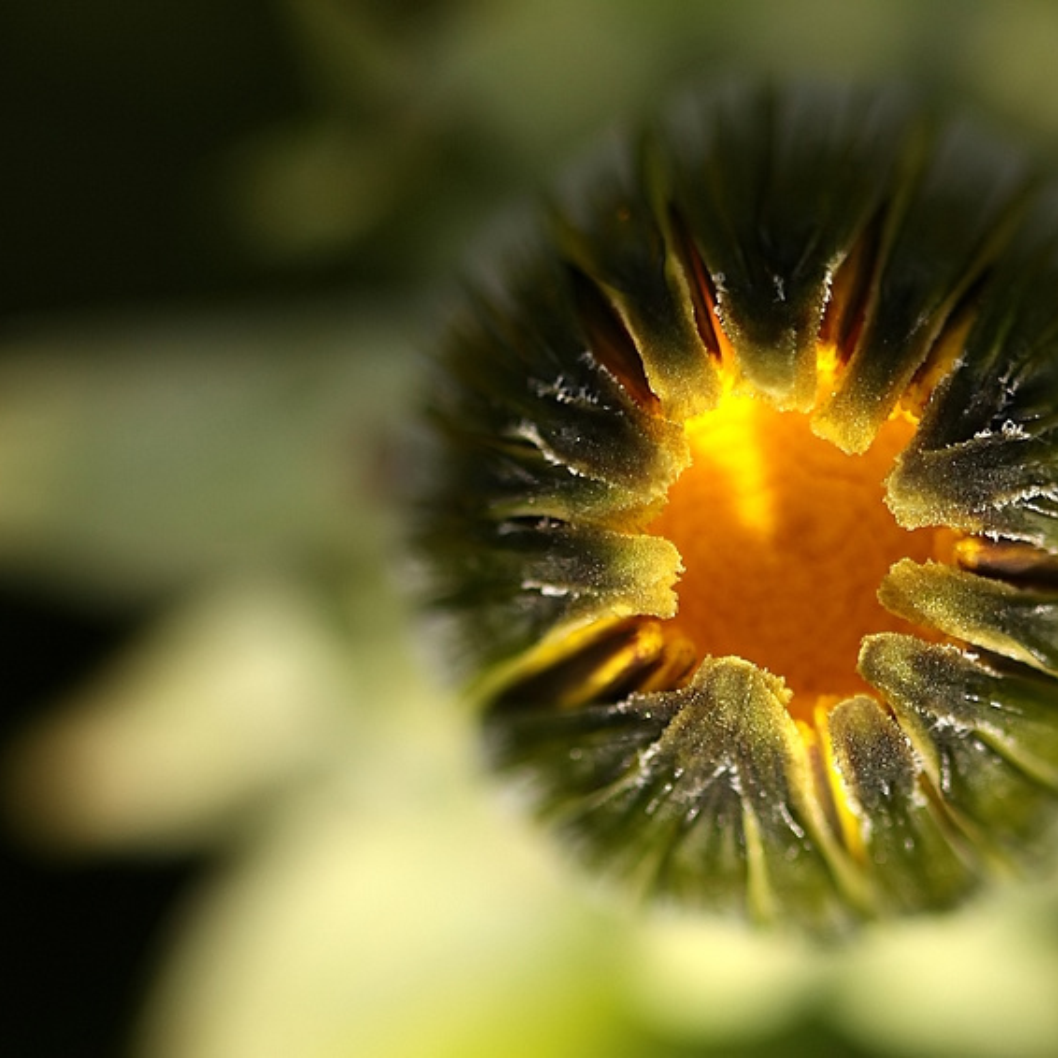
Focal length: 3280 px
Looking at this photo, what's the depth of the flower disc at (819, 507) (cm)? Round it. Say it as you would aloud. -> Six centimetres.
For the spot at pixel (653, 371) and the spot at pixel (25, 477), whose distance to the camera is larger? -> The spot at pixel (25, 477).
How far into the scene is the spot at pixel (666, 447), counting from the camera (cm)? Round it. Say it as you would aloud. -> Six centimetres.
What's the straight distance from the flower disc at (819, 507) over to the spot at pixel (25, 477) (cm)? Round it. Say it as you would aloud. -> Three centimetres.
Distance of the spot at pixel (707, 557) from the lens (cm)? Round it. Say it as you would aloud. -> Six centimetres.
